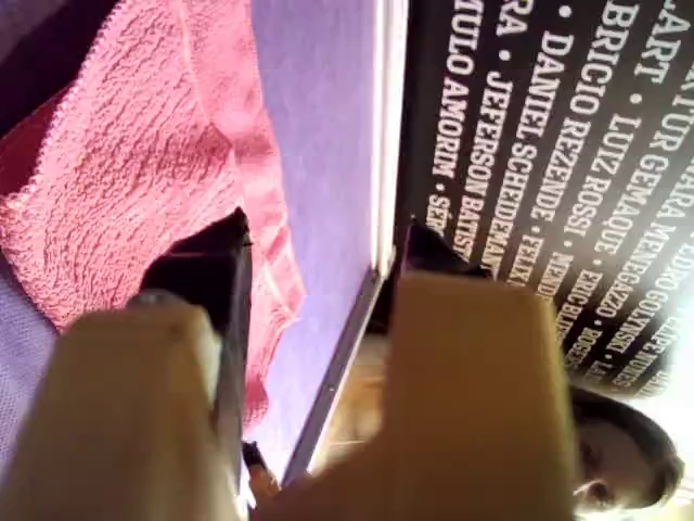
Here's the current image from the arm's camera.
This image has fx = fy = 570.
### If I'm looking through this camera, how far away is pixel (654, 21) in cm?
48.1

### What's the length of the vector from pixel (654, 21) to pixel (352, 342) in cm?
48.0

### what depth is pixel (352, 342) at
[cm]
75.8

